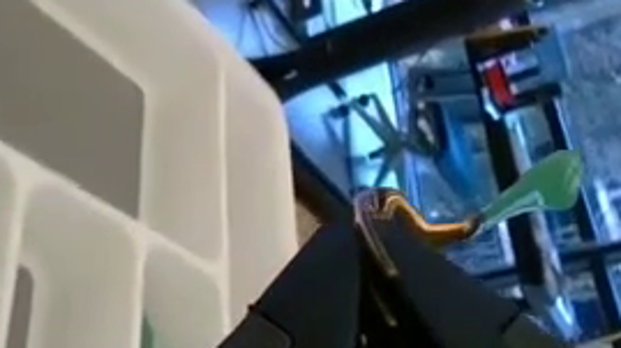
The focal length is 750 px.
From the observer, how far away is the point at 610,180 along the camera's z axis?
359.4cm

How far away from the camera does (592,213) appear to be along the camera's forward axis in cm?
359.9

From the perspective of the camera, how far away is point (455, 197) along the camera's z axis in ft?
11.535

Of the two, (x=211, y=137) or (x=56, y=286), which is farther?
(x=211, y=137)

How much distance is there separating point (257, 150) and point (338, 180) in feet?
9.202

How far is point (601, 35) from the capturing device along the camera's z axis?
12.270 ft

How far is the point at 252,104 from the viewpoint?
1.325 ft

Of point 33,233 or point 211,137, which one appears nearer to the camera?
point 33,233

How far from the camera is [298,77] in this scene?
2462 mm

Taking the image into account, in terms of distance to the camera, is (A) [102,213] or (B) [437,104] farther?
(B) [437,104]

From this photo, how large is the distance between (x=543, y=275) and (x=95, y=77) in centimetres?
191.8

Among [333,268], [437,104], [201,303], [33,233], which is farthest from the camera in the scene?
[437,104]

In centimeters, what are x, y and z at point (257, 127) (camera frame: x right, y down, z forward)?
(-3.0, -2.6, 40.9)

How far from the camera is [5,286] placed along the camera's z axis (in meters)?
0.215

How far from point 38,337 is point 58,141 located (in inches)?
3.41

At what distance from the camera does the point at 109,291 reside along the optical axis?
270mm

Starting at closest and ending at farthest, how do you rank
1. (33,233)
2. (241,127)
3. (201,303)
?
(33,233) < (201,303) < (241,127)

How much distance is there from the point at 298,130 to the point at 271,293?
2.905 m

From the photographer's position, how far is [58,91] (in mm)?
322

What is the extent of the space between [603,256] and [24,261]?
11.820 feet

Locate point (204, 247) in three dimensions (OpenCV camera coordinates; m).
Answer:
(-0.049, 0.033, 0.338)

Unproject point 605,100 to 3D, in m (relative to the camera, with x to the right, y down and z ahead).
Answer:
(1.420, -0.362, 3.671)

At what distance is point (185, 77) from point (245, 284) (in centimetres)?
11.1
